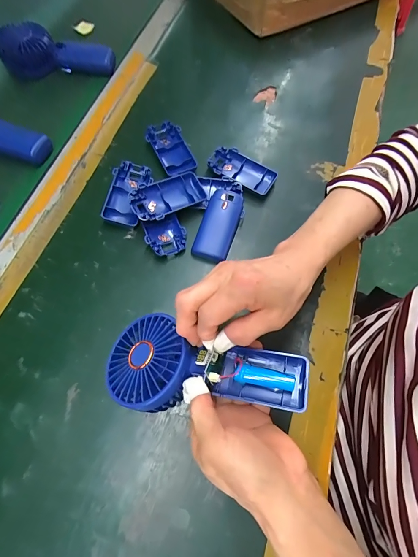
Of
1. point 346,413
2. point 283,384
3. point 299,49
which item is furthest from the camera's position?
point 299,49

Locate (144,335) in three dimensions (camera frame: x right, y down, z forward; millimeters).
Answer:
(-62, 54, 287)

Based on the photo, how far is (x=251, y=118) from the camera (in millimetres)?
466

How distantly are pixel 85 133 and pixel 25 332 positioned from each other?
0.303 metres

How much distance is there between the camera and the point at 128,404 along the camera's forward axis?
253mm

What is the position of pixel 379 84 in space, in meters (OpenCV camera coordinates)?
(0.304, -0.347, 0.534)

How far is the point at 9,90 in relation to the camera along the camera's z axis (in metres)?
0.543

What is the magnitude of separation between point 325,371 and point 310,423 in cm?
5.5

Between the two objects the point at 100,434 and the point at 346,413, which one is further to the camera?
the point at 346,413

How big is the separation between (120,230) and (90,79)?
0.338 meters

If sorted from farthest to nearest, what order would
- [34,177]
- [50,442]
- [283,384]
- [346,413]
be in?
[34,177]
[346,413]
[50,442]
[283,384]

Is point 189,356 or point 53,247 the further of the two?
point 53,247

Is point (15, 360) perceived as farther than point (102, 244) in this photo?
No

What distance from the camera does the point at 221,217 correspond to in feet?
1.213

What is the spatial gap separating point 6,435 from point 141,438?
0.429ft

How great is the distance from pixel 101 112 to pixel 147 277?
294 millimetres

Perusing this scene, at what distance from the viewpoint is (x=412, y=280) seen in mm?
1178

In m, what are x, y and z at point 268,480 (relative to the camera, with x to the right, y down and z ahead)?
(0.038, 0.128, 0.190)

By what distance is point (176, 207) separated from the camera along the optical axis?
0.380 m

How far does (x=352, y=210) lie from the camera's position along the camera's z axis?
271mm

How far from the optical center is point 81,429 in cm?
29.5

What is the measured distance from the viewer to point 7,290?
1.132 ft

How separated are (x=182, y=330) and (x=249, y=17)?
621 mm
